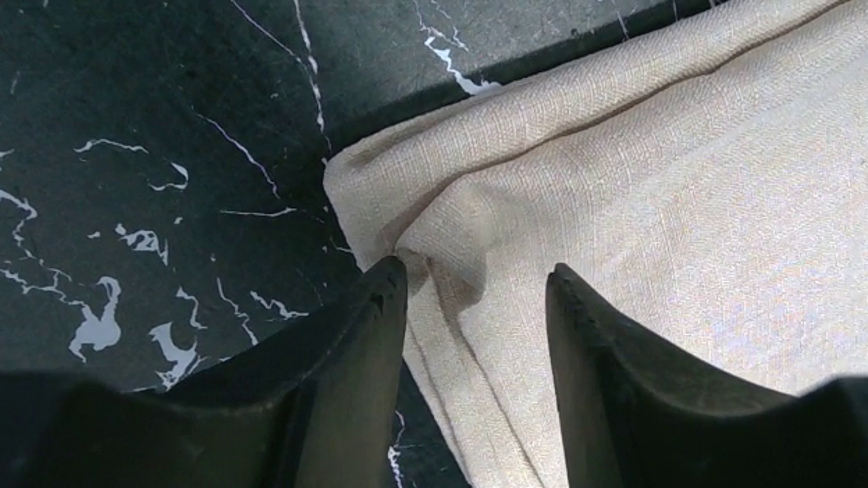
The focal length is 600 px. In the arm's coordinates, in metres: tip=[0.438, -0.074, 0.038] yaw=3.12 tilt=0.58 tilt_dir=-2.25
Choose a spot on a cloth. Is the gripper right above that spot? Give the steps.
Cloth: pixel (769, 167)
Where the gripper would land: (456, 245)
Error right in the picture ≈ 0.109 m
Error up in the picture ≈ 0.006 m
Picture right, in the arm's axes = (cos(yaw), sin(yaw)) = (cos(3.12), sin(3.12)) = (-1.000, 0.022)
Picture up, in the arm's axes = (-sin(yaw), cos(yaw)) = (-0.022, -1.000)
Move = error right * picture right + error up * picture up = 0.109 * (-1.000, 0.022) + 0.006 * (-0.022, -1.000) = (-0.109, -0.004) m
Goal = tip + move = (0.438, -0.074) + (-0.109, -0.004) = (0.329, -0.078) m
Distance to move = sqrt((-0.109)^2 + (-0.004)^2) = 0.109 m
Lined up (within 0.02 m)? 0.109 >= 0.02, so no
